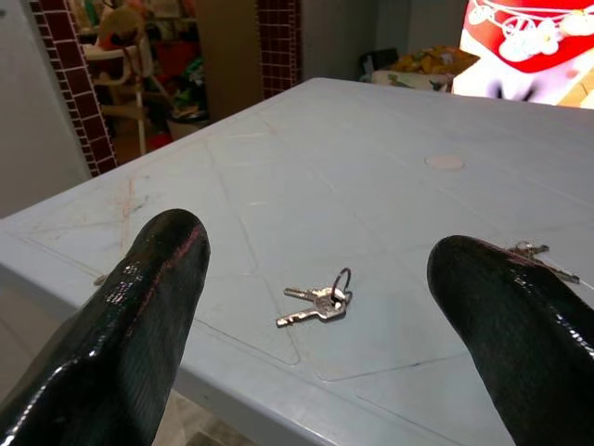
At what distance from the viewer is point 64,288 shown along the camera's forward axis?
0.991 ft

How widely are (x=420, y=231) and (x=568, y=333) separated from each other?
0.30 meters

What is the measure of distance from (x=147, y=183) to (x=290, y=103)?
0.43 meters

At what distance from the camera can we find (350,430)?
0.653 feet

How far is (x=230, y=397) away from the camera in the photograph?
0.730 feet

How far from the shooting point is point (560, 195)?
0.41m

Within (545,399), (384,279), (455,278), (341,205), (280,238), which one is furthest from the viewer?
(341,205)

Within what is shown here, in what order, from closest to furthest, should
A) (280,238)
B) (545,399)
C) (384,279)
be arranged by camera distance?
(545,399) → (384,279) → (280,238)

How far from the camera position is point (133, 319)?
6.2cm

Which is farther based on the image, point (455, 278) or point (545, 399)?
point (455, 278)

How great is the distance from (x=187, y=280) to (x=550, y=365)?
0.243 feet

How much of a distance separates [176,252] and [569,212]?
0.42 metres

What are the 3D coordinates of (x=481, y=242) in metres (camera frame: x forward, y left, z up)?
(0.091, -0.044, -0.006)

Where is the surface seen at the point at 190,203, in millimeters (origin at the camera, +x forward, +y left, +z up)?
(413, 119, 16)

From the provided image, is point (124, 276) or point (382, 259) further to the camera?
point (382, 259)

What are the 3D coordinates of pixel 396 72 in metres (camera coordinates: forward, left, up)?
(1.358, -0.353, 0.523)

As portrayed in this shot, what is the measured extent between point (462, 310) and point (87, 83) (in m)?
0.92

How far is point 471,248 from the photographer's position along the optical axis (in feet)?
0.30

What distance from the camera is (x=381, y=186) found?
1.424 ft

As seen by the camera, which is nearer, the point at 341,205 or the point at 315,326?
the point at 315,326

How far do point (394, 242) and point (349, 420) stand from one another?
0.17 m

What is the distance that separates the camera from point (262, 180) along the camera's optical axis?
454 millimetres

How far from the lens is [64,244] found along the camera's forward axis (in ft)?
1.16
